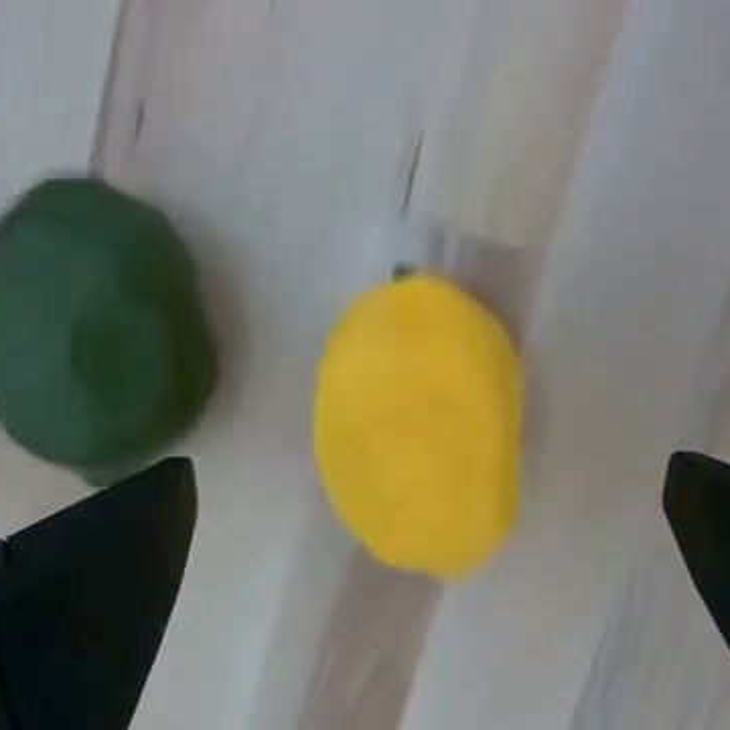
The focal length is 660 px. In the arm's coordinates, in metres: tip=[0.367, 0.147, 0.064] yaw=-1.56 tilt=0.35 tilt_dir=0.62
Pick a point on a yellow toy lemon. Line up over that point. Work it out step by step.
Yellow toy lemon: pixel (418, 374)
Going straight down, the gripper lands at: (445, 458)
Offset right in the picture: about -0.005 m
Offset up in the picture: about 0.017 m
Picture right, in the arm's axes = (cos(yaw), sin(yaw)) = (cos(-1.56), sin(-1.56)) = (0.011, -1.000)
Picture up, in the arm's axes = (-sin(yaw), cos(yaw)) = (1.000, 0.011)
Move = offset right * picture right + offset up * picture up = -0.005 * (0.011, -1.000) + 0.017 * (1.000, 0.011) = (0.017, 0.005) m
Goal = tip + move = (0.367, 0.147) + (0.017, 0.005) = (0.384, 0.152) m
Length of the move = sqrt(0.017^2 + 0.005^2) = 0.018 m
Lined up already (within 0.02 m)? 0.018 < 0.02, so yes
